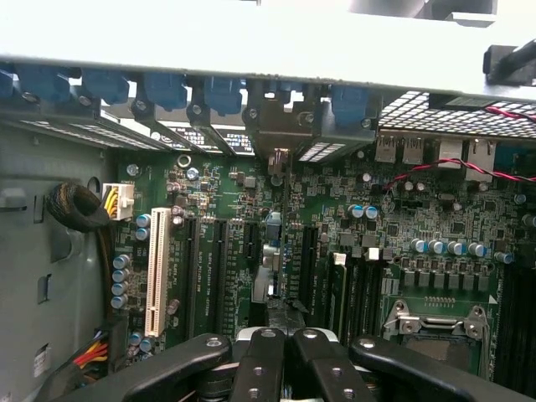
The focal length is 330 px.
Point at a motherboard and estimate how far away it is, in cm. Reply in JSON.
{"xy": [400, 261], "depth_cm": 23.0}
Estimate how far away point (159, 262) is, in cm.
21.9
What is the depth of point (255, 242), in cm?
22.8
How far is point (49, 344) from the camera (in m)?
0.180
